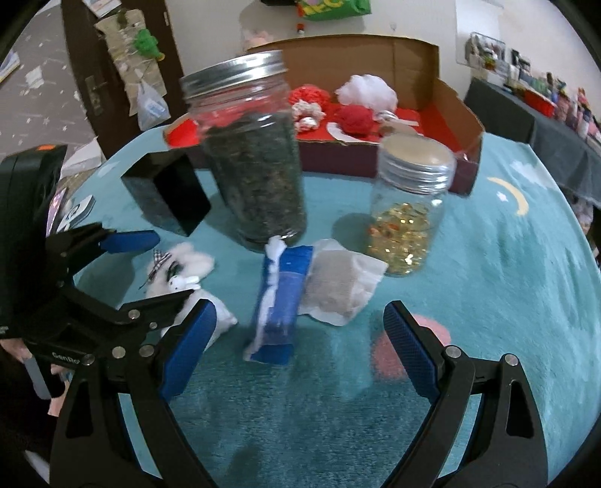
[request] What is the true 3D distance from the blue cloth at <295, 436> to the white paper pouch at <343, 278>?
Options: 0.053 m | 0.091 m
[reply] 0.091 m
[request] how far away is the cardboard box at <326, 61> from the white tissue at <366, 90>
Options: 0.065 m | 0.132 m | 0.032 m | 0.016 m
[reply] 0.132 m
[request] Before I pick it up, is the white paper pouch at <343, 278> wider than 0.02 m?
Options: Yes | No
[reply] Yes
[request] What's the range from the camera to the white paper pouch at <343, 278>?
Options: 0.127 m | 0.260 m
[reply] 0.127 m
